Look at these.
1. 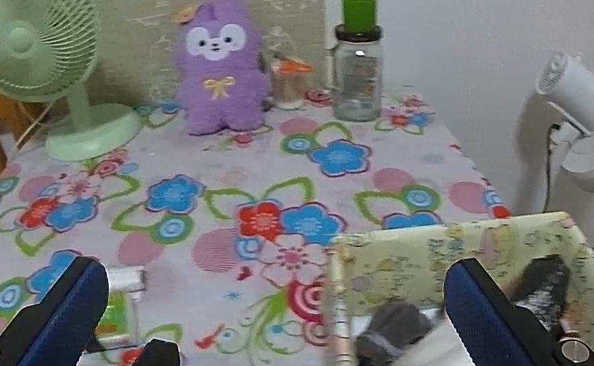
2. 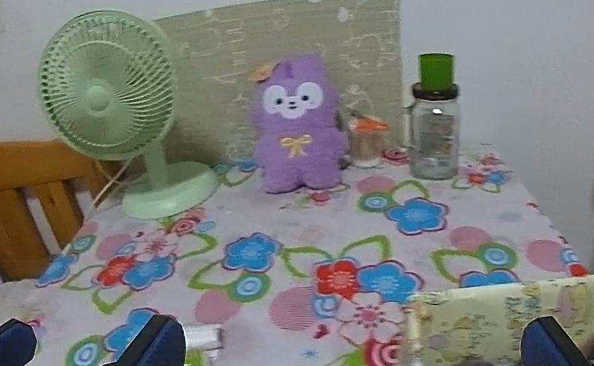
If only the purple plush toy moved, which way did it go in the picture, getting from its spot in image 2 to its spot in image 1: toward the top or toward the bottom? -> toward the top
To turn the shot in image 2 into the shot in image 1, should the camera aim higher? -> no
